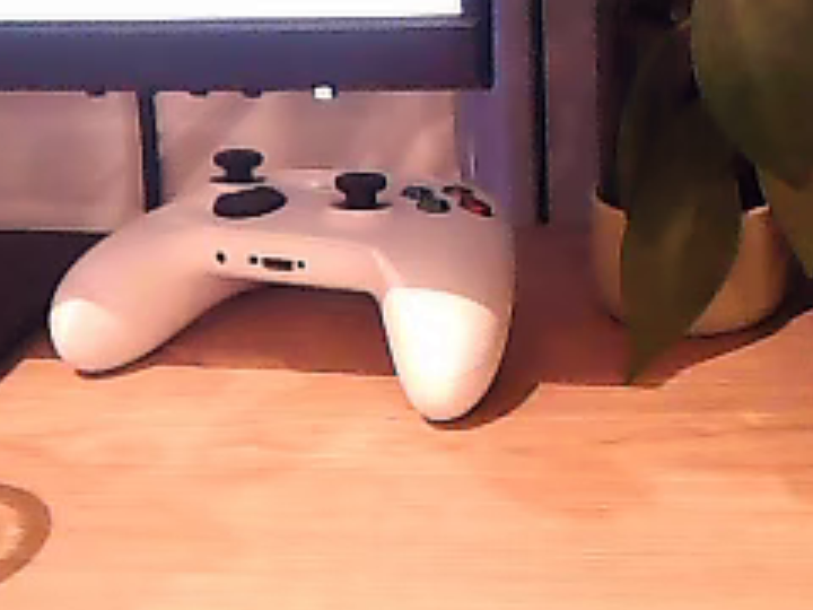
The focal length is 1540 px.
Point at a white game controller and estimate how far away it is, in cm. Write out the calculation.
Pixel: (428, 249)
Opposite edges: (94, 251), (510, 308)
Size in pixels = √((510 − 94)² + (308 − 251)²) = 420 px
True size ≈ 14.7 cm
Distance from the camera = focal length × true size ÷ size in pixels = 1540 × 14.7 ÷ 420 = 53.9 cm
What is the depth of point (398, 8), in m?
0.410
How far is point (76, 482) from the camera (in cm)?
45.1
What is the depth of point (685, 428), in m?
0.470
